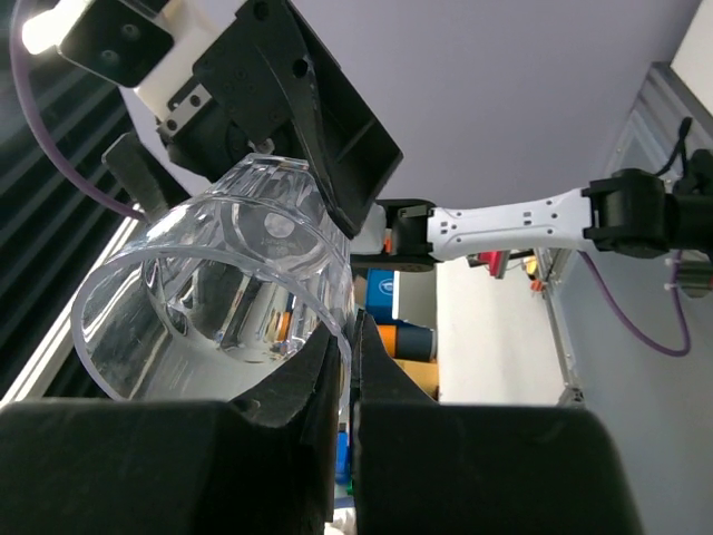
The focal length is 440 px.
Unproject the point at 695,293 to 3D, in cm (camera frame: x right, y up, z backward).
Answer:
(39.6, -3.4, -51.9)

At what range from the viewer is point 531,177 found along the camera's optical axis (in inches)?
31.84

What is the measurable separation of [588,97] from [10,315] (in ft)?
9.773

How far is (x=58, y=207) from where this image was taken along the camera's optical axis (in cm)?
282.7

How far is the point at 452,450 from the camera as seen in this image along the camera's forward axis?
3.1 centimetres

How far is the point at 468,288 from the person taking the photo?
163.8cm

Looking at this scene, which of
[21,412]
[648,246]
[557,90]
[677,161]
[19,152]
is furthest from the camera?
[19,152]

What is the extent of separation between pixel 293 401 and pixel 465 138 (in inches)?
29.79

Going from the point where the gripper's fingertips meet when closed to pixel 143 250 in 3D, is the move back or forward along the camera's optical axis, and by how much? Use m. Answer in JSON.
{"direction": "back", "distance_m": 0.038}

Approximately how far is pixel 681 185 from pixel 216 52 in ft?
1.868

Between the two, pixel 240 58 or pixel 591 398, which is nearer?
pixel 240 58

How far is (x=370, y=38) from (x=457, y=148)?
24.1 cm

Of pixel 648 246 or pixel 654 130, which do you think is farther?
pixel 654 130

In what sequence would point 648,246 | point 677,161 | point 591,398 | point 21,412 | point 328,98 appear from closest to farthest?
point 21,412 < point 328,98 < point 648,246 < point 677,161 < point 591,398

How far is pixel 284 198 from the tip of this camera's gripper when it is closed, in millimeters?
50

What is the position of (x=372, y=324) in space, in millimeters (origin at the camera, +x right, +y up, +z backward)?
(2, -17, -125)

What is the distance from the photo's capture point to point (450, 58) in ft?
2.178

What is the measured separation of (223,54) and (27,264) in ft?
9.968

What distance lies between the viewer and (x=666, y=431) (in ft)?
1.873

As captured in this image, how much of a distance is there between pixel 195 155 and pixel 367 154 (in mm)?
104

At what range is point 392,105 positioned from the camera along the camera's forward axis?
2.403 ft

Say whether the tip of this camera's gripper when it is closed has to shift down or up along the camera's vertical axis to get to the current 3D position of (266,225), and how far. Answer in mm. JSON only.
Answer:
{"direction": "up", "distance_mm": 31}

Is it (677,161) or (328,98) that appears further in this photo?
(677,161)

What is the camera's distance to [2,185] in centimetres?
247.5

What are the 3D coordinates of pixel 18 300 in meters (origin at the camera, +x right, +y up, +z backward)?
(-2.006, -0.203, -2.504)

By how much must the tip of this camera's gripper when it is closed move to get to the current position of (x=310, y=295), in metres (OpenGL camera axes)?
(-0.009, 0.010, 0.033)

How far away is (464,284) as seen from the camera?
1672 millimetres
